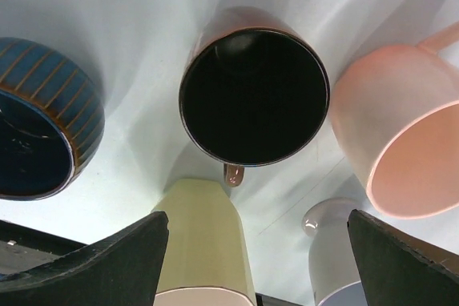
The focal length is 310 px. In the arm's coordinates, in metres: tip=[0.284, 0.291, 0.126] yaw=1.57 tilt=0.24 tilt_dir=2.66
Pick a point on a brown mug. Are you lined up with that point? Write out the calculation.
Brown mug: at (255, 85)
Spot straight below the gripper: (250, 171)
Offset right in the picture ≈ 0.008 m
Offset up in the picture ≈ 0.026 m
Picture right, in the arm's axes = (cos(yaw), sin(yaw)) = (cos(1.57), sin(1.57)) = (0.001, 1.000)
Picture up, in the arm's axes = (-sin(yaw), cos(yaw)) = (-1.000, 0.001)
Move = offset right × picture right + offset up × picture up = 0.008 × (0.001, 1.000) + 0.026 × (-1.000, 0.001) = (-0.026, 0.008) m
Goal = tip + move = (0.284, 0.291) + (-0.026, 0.008) = (0.258, 0.299) m
Length of the move = √((-0.026)² + 0.008²) = 0.027 m
Lined up (within 0.02 m)? 0.027 ≥ 0.02, so no
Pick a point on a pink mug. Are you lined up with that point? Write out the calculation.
Pink mug: at (413, 146)
Spot straight below the gripper: (250, 171)
Offset right in the picture ≈ 0.128 m
Offset up in the picture ≈ -0.023 m (as if seen from straight overhead; perspective puts the point's pixel above the landing spot)
Picture right, in the arm's axes = (cos(yaw), sin(yaw)) = (cos(1.57), sin(1.57)) = (0.001, 1.000)
Picture up, in the arm's axes = (-sin(yaw), cos(yaw)) = (-1.000, 0.001)
Move = offset right × picture right + offset up × picture up = 0.128 × (0.001, 1.000) + (-0.023) × (-1.000, 0.001) = (0.023, 0.128) m
Goal = tip + move = (0.284, 0.291) + (0.023, 0.128) = (0.307, 0.419) m
Length of the move = √(0.023² + 0.128²) = 0.130 m
Lined up (within 0.02 m)? 0.130 ≥ 0.02, so no
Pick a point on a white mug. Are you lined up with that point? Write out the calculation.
White mug: at (340, 302)
Spot straight below the gripper: (250, 171)
Offset right in the picture ≈ 0.079 m
Offset up in the picture ≈ -0.163 m
Picture right, in the arm's axes = (cos(yaw), sin(yaw)) = (cos(1.57), sin(1.57)) = (0.001, 1.000)
Picture up, in the arm's axes = (-sin(yaw), cos(yaw)) = (-1.000, 0.001)
Move = offset right × picture right + offset up × picture up = 0.079 × (0.001, 1.000) + (-0.163) × (-1.000, 0.001) = (0.163, 0.079) m
Goal = tip + move = (0.284, 0.291) + (0.163, 0.079) = (0.447, 0.370) m
Length of the move = √(0.163² + 0.079²) = 0.181 m
Lined up (within 0.02 m)? 0.181 ≥ 0.02, so no
